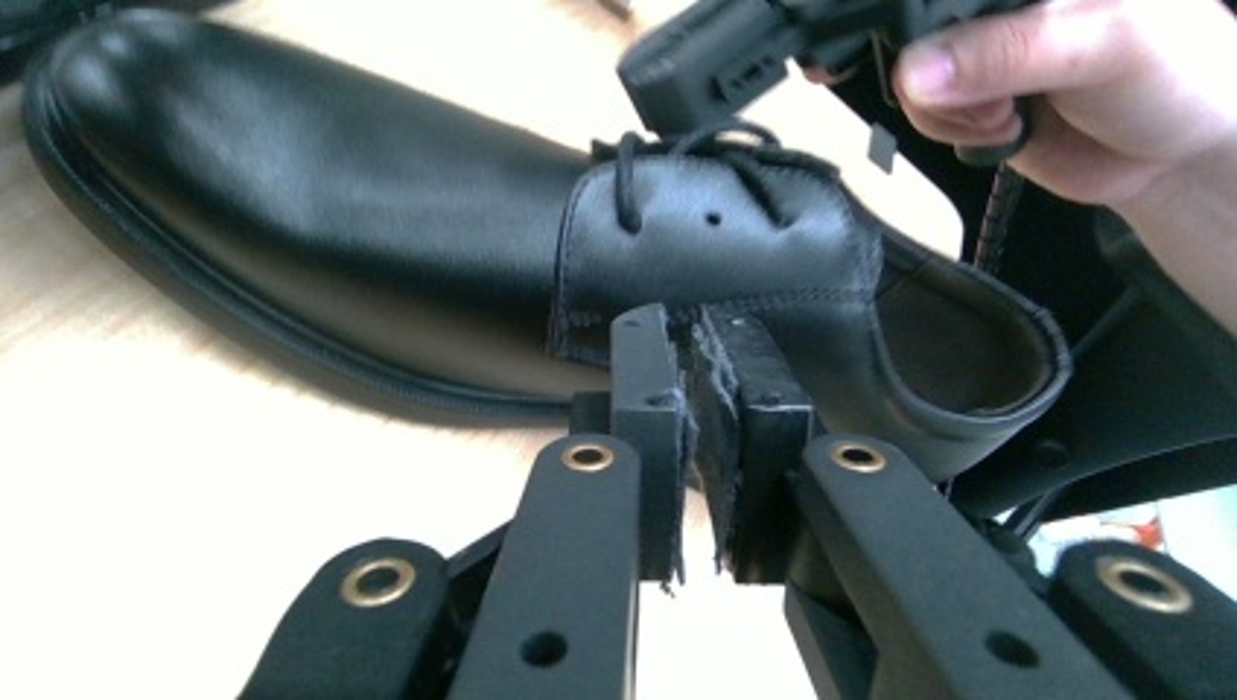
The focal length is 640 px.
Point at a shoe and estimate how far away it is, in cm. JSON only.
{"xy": [406, 243], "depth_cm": 15.9}
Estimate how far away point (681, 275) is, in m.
0.169
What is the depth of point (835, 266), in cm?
16.9
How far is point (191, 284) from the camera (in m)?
0.158
